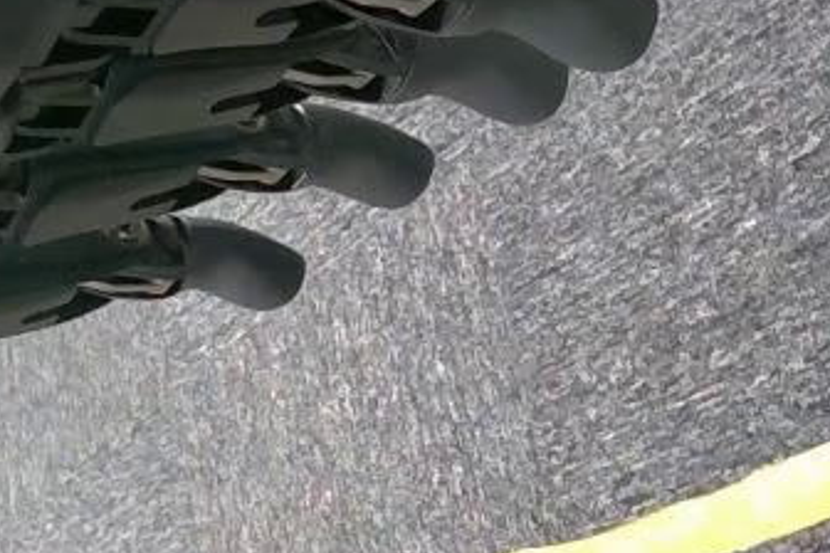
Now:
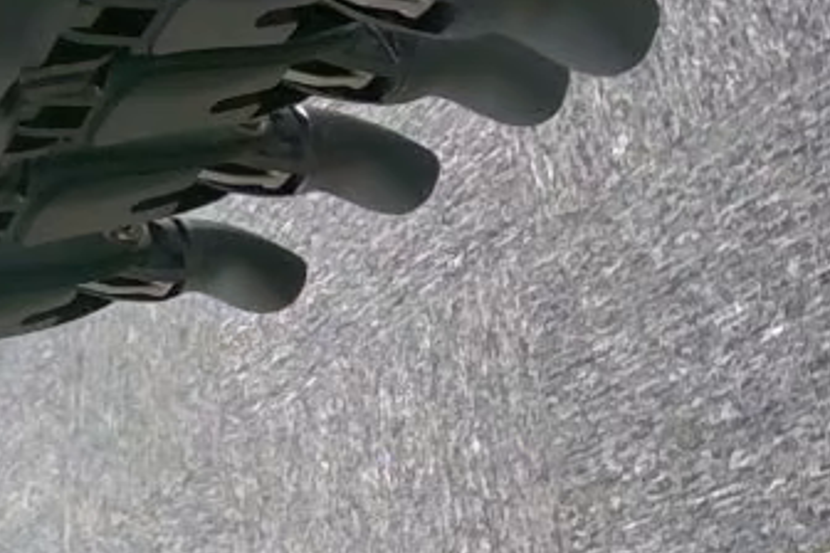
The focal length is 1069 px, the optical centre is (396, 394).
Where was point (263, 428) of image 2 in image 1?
[211, 370]
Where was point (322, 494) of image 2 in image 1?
[280, 433]
